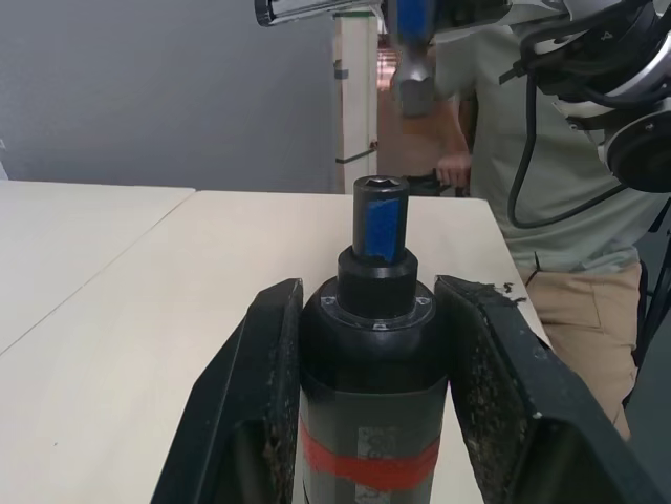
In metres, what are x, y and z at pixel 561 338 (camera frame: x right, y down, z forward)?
(0.424, 0.160, 0.772)

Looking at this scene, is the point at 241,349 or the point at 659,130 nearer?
the point at 241,349

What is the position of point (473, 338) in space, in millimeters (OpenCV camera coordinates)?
(24, 15, 72)

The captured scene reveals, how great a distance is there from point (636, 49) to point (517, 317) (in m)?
0.221

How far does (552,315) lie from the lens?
2.559ft

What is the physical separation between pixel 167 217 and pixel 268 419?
480mm

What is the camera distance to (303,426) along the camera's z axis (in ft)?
0.304

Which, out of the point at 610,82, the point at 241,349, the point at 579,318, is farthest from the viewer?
the point at 579,318

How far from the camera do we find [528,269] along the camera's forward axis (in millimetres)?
799

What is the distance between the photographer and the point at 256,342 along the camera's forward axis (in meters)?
0.068

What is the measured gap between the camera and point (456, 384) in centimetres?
8.2

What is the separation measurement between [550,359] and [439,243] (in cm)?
39.1

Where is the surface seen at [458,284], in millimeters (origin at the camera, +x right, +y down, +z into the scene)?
(25, 6, 84)

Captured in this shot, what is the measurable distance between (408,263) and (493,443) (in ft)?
0.109

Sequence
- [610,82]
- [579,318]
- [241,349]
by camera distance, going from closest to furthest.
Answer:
1. [241,349]
2. [610,82]
3. [579,318]

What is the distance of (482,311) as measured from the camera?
0.072 metres

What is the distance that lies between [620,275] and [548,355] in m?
0.848

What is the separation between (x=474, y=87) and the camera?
790 millimetres

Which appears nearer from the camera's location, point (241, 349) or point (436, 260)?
point (241, 349)

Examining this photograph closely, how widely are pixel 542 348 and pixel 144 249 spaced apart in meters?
0.434

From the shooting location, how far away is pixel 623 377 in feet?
2.439

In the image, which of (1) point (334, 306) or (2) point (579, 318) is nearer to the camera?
(1) point (334, 306)

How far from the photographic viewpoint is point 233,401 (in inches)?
2.35
